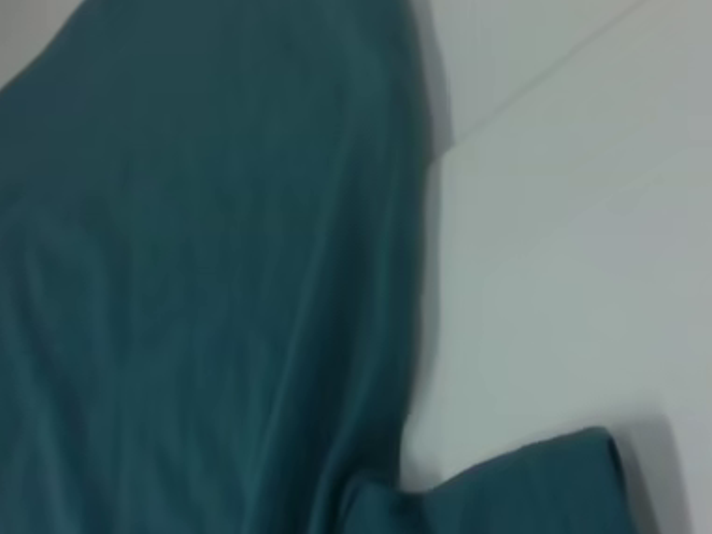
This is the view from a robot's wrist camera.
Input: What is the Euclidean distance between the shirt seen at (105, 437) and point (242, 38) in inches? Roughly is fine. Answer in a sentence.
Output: I get 8 inches.
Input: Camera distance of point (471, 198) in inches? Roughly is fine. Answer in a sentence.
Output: Point (471, 198) sits about 14 inches away.
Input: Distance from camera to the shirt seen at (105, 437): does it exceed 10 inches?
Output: yes
